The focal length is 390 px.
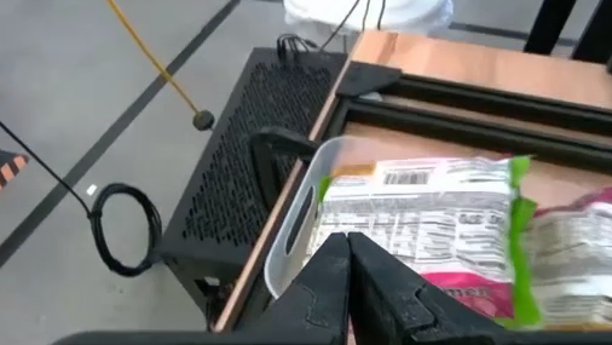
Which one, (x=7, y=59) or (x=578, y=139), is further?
(x=7, y=59)

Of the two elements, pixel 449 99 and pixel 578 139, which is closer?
pixel 578 139

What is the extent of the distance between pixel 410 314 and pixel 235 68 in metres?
1.976

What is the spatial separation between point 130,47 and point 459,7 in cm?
176.9

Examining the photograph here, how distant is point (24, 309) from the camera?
3.910 feet

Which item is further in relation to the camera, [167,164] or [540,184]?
[167,164]

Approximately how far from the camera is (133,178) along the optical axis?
4.917 feet

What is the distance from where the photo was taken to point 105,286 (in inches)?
48.10

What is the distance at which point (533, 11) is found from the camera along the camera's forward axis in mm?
2060

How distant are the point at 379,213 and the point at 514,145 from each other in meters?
0.209

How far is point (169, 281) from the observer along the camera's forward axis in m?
1.215

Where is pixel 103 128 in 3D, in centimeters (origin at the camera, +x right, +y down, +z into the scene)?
(-86.5, -18.5, 169.1)

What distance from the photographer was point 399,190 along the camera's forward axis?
0.814ft

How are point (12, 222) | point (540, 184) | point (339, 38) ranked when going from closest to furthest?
1. point (540, 184)
2. point (339, 38)
3. point (12, 222)

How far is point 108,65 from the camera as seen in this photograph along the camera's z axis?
78.23 inches

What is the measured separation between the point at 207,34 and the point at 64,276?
55.94 inches

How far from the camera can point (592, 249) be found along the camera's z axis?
0.202 metres

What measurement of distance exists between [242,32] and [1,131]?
1.215 m

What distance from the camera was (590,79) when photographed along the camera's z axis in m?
0.444

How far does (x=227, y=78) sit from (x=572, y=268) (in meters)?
1.827

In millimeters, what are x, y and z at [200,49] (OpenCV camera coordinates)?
(-548, -638, 2065)

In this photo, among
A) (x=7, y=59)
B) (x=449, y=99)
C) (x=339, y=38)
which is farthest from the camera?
(x=7, y=59)

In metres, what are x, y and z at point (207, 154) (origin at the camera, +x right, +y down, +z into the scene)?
(-0.194, -0.035, 0.779)
